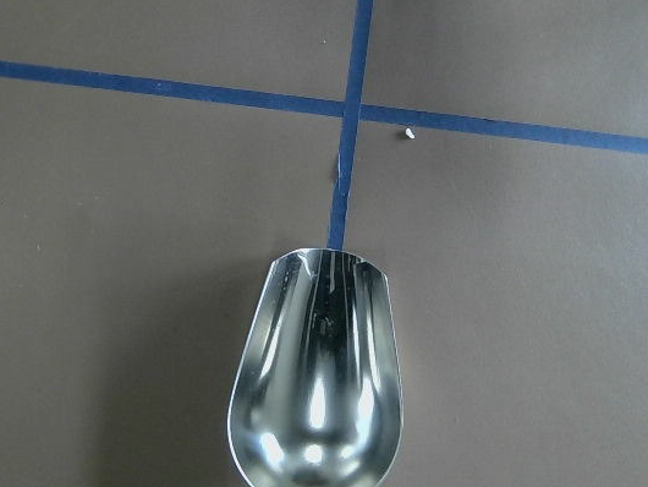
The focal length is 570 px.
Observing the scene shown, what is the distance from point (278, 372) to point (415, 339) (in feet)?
0.296

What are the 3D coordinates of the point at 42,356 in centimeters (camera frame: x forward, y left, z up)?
(35.1, 17.6, -7.1)

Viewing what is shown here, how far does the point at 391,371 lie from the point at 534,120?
18.3cm

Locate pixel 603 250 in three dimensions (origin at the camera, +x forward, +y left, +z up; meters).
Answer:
(0.360, -0.177, -0.004)

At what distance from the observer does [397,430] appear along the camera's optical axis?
1.069ft

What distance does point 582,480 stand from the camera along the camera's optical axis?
354 mm

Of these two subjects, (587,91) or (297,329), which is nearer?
(297,329)

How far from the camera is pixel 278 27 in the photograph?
0.361 m

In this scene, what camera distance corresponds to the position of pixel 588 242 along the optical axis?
1.180ft

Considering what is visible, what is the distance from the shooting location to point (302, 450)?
12.78 inches

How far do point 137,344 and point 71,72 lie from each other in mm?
177

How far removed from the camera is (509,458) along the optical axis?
354 millimetres

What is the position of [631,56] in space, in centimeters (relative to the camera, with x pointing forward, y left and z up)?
(36.4, -19.7, 12.0)

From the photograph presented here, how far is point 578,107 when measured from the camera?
0.362m

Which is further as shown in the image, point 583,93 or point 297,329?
point 583,93

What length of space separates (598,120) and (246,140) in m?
0.225

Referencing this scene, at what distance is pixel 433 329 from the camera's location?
1.170 feet

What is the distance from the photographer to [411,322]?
0.357 metres

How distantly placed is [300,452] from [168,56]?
0.256 m

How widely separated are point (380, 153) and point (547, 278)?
131 mm
